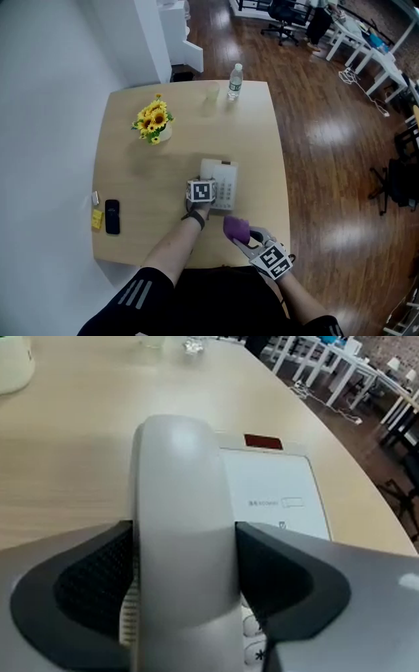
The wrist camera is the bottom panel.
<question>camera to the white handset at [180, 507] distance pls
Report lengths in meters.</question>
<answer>Approximately 0.093m</answer>
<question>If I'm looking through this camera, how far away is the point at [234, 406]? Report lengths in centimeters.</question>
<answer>Approximately 31.7cm</answer>
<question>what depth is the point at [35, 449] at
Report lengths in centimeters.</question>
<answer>Approximately 15.6cm</answer>
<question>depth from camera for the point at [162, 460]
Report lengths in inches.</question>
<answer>Approximately 3.7in</answer>
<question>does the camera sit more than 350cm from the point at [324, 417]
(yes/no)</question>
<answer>No</answer>
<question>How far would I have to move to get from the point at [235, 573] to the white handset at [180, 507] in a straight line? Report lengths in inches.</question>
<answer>Approximately 1.5in</answer>
